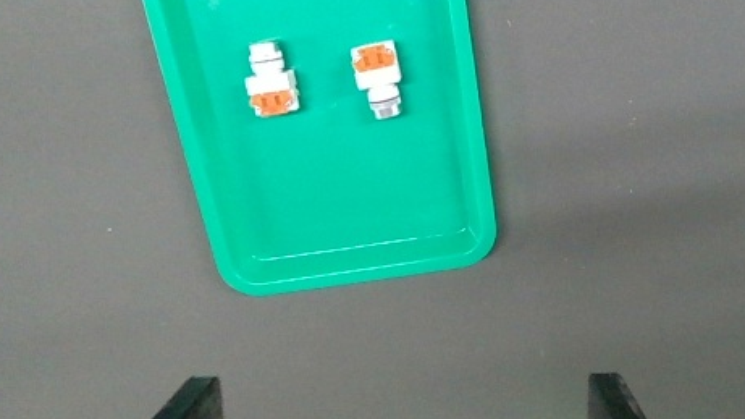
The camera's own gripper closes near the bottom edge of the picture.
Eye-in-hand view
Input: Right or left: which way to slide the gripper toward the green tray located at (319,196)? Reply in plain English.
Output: Left, no doubt.
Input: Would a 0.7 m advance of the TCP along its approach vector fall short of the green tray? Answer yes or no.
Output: No
